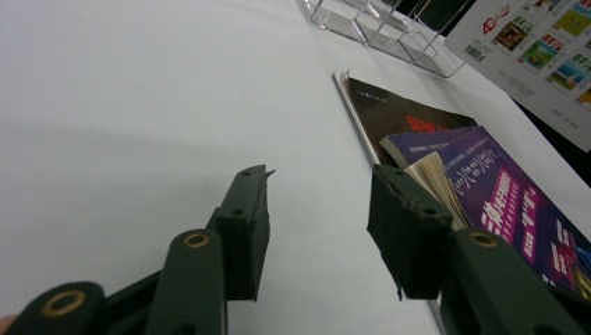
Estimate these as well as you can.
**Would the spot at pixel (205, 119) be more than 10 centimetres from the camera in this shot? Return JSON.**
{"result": true}

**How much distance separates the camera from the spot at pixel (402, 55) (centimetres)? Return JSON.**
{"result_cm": 39}

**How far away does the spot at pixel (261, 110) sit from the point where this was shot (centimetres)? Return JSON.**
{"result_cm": 19}

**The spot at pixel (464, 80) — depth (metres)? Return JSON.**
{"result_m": 0.49}

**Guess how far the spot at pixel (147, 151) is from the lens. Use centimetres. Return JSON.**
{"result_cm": 13}

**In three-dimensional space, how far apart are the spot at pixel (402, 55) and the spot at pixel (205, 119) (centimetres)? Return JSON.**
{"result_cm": 31}

